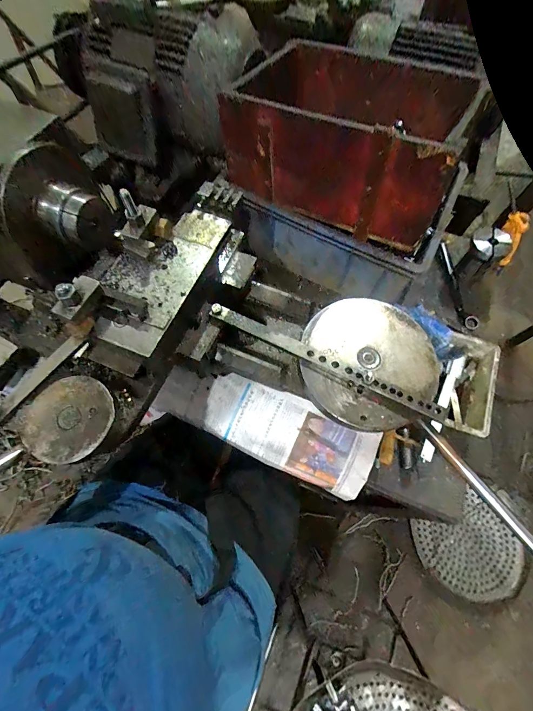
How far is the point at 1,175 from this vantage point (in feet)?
1.170

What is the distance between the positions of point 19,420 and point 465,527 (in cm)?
136.1

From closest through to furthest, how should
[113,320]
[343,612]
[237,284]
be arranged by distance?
[113,320], [237,284], [343,612]

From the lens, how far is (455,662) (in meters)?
0.974

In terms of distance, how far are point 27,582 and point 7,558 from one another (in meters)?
0.034

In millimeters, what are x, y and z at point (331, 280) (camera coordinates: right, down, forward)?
(132, -153, 647)

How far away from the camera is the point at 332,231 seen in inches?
21.61

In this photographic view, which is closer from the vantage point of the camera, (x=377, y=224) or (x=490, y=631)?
(x=377, y=224)

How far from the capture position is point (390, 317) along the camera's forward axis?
47.1 cm

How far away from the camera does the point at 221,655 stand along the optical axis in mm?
387

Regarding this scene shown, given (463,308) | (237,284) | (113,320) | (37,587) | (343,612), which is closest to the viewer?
(37,587)

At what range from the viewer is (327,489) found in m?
0.506

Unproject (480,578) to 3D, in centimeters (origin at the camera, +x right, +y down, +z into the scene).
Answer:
(72.3, 75.0, 107.3)

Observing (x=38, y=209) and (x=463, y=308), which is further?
(x=463, y=308)

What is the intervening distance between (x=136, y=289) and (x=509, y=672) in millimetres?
1523

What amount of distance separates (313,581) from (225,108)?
130.2 cm

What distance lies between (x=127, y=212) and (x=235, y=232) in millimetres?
178

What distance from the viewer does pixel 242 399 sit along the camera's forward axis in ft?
1.725

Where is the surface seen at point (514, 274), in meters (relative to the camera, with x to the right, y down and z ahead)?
(1.160, -0.380, 1.486)

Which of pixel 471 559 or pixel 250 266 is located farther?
pixel 471 559

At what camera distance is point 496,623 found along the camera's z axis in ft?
3.404

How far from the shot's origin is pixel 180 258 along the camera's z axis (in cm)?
43.2

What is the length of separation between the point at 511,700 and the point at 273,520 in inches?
46.19
